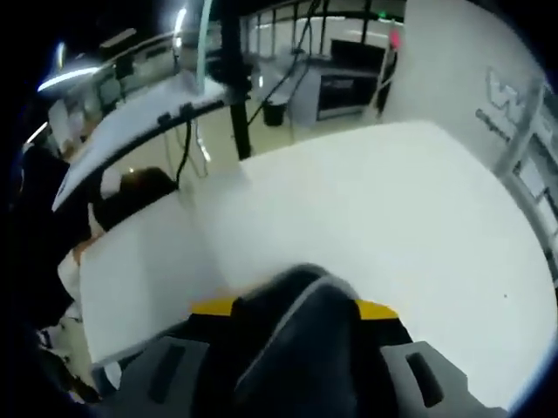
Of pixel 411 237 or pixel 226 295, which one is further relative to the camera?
pixel 411 237

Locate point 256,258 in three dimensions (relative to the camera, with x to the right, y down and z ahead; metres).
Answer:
(-0.035, 0.042, 0.185)

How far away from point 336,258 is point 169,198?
24.1 centimetres

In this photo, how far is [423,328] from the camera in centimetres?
13.4

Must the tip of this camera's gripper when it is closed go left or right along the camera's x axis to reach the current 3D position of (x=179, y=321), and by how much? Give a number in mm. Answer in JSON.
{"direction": "left", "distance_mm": 121}

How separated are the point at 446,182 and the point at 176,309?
1.664ft

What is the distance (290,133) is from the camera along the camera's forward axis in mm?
1827

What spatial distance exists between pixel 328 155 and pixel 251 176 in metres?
0.136

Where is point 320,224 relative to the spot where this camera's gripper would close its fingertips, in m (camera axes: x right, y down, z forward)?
(0.023, -0.048, 0.086)

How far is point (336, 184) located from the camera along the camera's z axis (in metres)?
0.257

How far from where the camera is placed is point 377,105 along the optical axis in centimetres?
189.0

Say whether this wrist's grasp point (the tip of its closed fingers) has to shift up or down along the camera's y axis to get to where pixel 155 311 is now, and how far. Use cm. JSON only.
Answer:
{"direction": "down", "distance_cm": 4.3}

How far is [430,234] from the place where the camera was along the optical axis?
208mm

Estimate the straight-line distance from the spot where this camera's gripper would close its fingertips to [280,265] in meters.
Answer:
0.059

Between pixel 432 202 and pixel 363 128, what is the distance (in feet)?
0.805

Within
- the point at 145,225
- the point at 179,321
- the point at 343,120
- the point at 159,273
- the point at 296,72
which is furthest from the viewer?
the point at 343,120

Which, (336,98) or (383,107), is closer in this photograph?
(336,98)

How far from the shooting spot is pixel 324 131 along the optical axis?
190.3 centimetres

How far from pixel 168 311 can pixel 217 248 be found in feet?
0.296

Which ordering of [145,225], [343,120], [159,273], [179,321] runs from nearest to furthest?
1. [179,321]
2. [159,273]
3. [145,225]
4. [343,120]

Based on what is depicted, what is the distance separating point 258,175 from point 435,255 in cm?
27.5

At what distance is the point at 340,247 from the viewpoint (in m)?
0.195

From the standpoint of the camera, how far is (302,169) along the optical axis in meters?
0.273

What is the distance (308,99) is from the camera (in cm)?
160.8

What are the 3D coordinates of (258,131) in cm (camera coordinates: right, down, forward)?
(-34.7, -94.1, 182.6)

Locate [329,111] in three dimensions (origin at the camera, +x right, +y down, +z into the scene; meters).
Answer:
(0.414, -1.139, 1.724)

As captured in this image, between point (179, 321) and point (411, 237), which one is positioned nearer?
point (179, 321)
